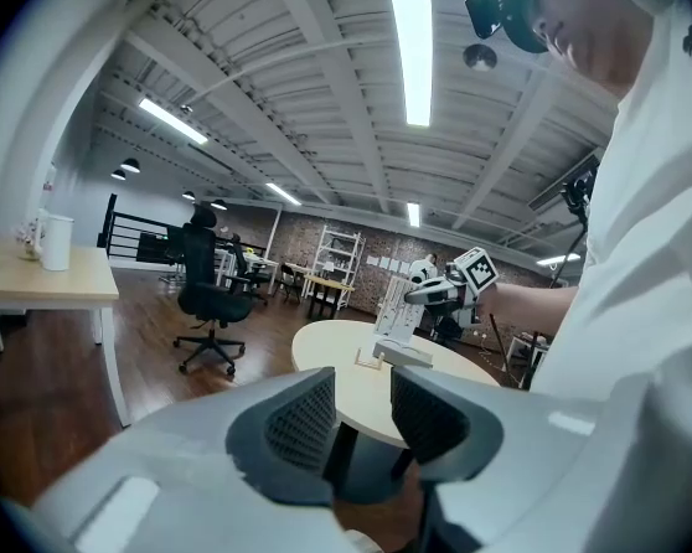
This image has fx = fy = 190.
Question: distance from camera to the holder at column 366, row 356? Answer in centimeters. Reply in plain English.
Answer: The holder at column 366, row 356 lies at roughly 73.9cm from the camera.

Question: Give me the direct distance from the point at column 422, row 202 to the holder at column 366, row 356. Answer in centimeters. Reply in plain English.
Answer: Measured point to point, the point at column 422, row 202 and the holder at column 366, row 356 are 383.9cm apart.

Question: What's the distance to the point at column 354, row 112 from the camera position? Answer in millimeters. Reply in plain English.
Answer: The camera sees the point at column 354, row 112 at a depth of 1645mm.

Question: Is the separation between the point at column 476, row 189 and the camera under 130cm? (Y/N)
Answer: N.

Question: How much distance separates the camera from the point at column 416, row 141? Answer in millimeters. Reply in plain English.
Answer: From the lens, the point at column 416, row 141 is about 2039mm away.

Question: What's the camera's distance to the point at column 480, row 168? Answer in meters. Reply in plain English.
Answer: The z-distance from the camera to the point at column 480, row 168 is 2.016m.

